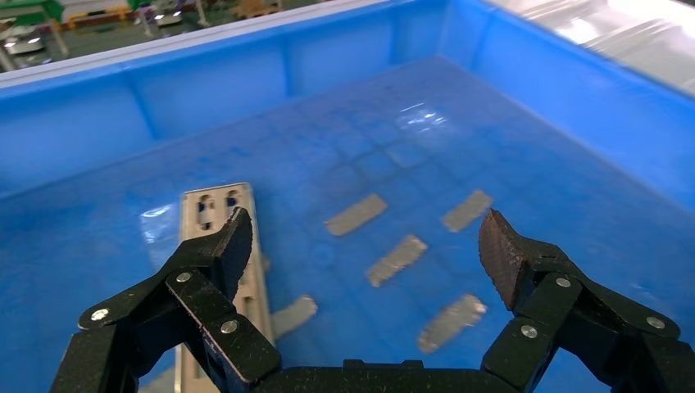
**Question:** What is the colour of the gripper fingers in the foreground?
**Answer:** Black

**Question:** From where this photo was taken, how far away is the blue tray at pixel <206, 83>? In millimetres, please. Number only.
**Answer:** 309

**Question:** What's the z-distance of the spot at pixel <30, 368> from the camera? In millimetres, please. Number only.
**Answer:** 193

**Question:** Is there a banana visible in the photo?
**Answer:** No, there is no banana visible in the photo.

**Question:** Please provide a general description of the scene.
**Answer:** A two-fingered gripper is positioned over a large blue container. A long metallic piece with holes lies inside on the left, and several short, greyish strips are visible on the bottom. Blurred objects can be seen beyond the edges of the container.

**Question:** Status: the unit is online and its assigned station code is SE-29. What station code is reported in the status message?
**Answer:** SE-29

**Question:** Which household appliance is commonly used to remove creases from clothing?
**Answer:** An iron

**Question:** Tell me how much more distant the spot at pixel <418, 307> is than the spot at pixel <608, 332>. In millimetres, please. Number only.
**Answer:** 122

